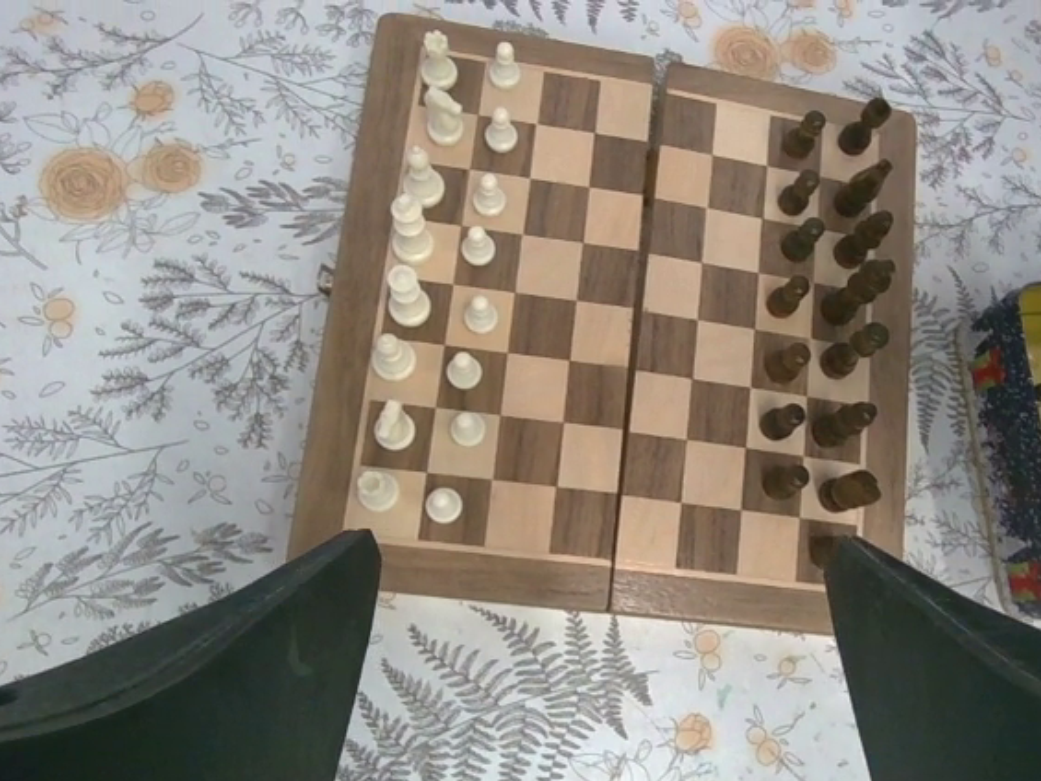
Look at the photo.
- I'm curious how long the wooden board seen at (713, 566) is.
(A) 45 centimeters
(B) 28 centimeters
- B
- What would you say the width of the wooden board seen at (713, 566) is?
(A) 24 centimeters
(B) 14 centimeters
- B
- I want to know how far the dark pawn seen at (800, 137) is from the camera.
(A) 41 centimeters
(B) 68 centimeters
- A
